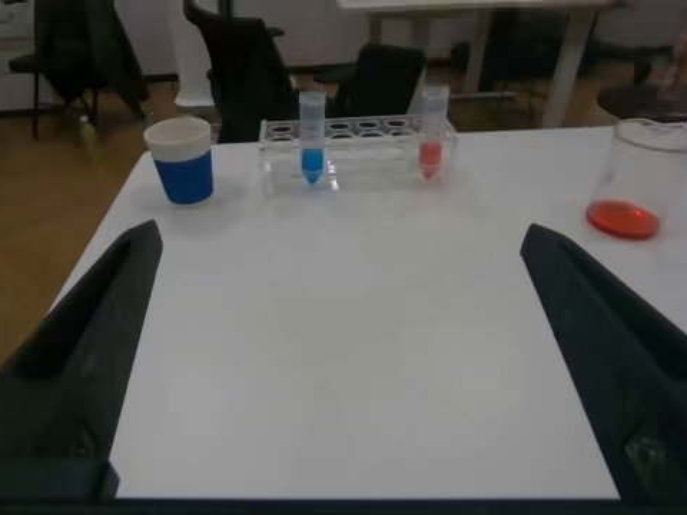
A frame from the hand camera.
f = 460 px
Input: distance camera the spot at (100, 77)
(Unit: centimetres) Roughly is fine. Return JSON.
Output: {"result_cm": 238}
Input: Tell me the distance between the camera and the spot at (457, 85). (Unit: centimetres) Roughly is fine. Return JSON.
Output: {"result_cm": 309}
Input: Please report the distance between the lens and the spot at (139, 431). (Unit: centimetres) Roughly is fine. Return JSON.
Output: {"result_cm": 33}
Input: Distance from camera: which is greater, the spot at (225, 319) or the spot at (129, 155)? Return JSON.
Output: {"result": "spot at (129, 155)"}
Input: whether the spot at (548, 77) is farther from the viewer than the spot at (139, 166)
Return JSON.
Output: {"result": true}
